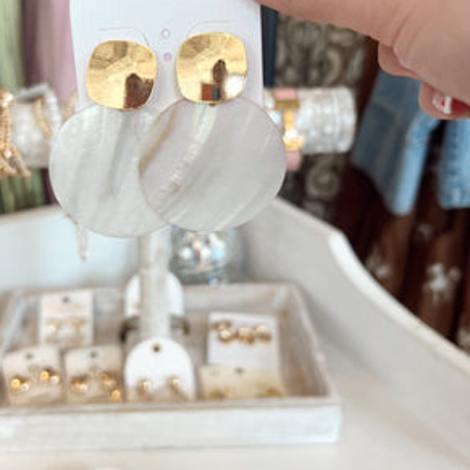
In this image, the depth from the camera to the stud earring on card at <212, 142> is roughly 30.5cm.
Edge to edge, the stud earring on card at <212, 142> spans 5.9cm.
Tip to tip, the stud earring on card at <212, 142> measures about 8.5cm.
